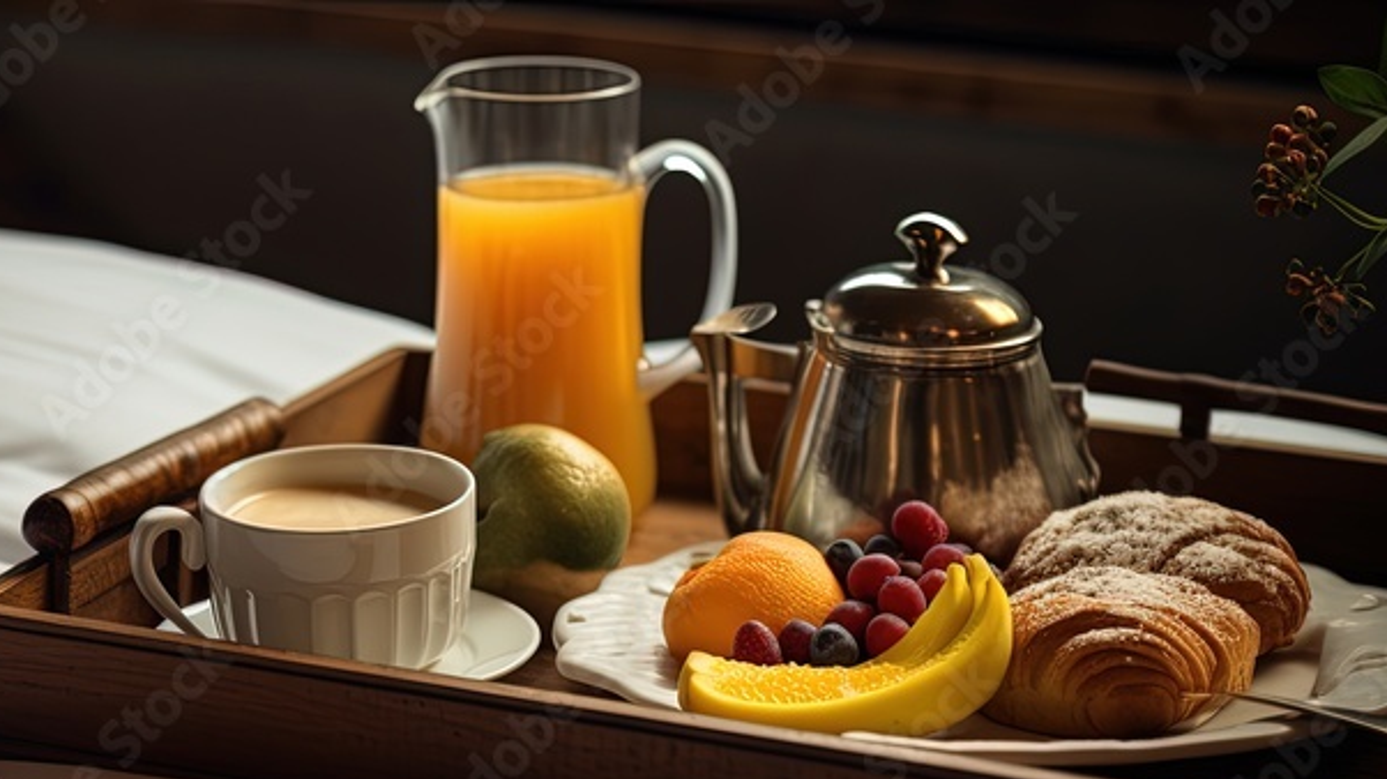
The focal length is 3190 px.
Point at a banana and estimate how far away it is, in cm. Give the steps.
Position in the image: (883, 681)
Edges: (685, 708), (1012, 639)
Size in pixels = sqrt((1012 - 685)**2 + (708 - 639)**2) = 334 px
Physical size ~ 11.2 cm
Depth = focal length * physical size / size in pixels = 3190 * 11.2 / 334 = 107.0 cm
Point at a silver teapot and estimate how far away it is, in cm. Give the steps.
Position in the image: (902, 409)
Edges: (713, 418), (1081, 399)
Size in pixels = sqrt((1081 - 713)**2 + (418 - 399)**2) = 368 px
Physical size ~ 13.9 cm
Depth = focal length * physical size / size in pixels = 3190 * 13.9 / 368 = 120.5 cm
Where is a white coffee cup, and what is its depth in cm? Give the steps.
Position in the image: (326, 551)
Edges: (132, 551), (473, 551)
Size in pixels = 473 - 132 = 341 px
Physical size ~ 12.2 cm
Depth = focal length * physical size / size in pixels = 3190 * 12.2 / 341 = 114.1 cm
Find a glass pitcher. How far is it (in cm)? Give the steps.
Position in the image: (551, 254)
Edges: (542, 56), (634, 508)
Size in pixels = sqrt((634 - 542)**2 + (508 - 56)**2) = 461 px
Physical size ~ 19.0 cm
Depth = focal length * physical size / size in pixels = 3190 * 19.0 / 461 = 131.5 cm
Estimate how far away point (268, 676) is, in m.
1.076
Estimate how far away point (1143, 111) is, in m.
1.663
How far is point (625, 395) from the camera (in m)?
1.330
